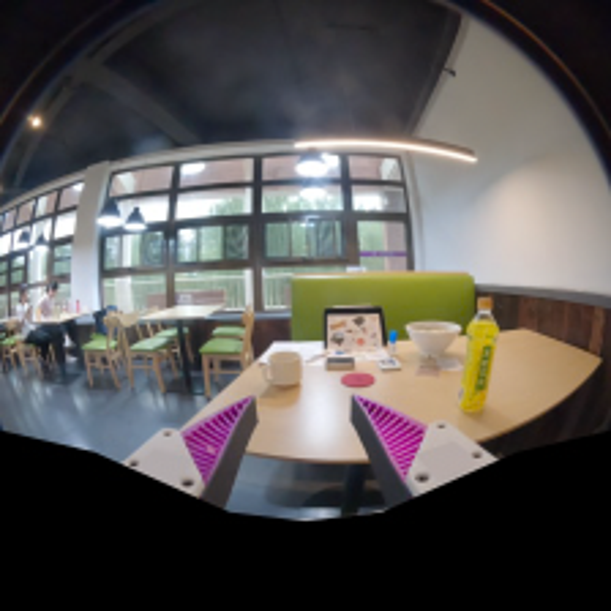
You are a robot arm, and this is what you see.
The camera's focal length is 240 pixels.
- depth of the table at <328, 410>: 44 centimetres
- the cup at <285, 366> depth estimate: 56 centimetres
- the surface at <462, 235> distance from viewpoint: 191 centimetres
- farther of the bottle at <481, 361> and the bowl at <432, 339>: the bowl
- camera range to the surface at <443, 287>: 147 centimetres
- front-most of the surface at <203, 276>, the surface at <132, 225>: the surface at <132, 225>
